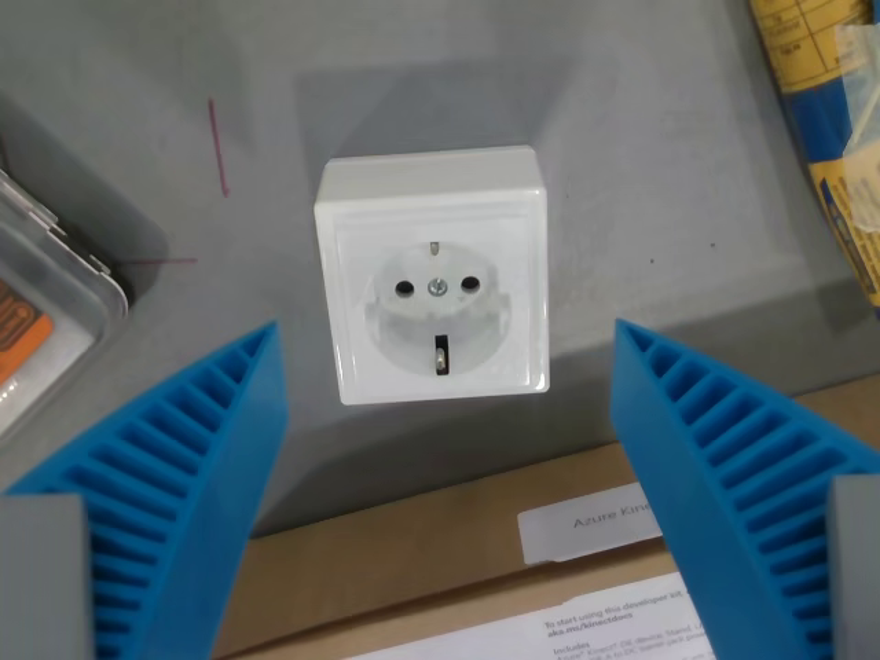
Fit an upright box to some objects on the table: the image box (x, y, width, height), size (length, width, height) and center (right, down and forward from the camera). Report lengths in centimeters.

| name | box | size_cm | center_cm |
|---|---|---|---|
| white power socket | [315, 147, 234, 257] | [6.0, 5.9, 5.2] | [-0.1, -1.8, 24.6] |

